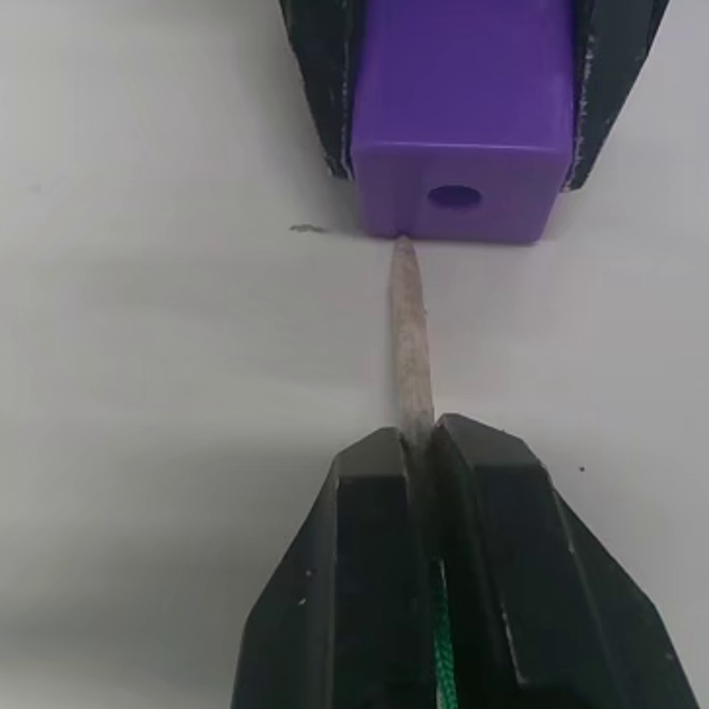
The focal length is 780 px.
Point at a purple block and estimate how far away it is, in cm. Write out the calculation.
Location: (462, 115)
Endpoints: (355, 103), (573, 103)
Size in pixels = 573 - 355 = 218 px
Real size ~ 2.8 cm
Depth = focal length * real size / size in pixels = 780 * 2.8 / 218 = 10.0 cm
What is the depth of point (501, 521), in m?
0.070
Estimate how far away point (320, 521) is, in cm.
7.5
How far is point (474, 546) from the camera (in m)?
0.069
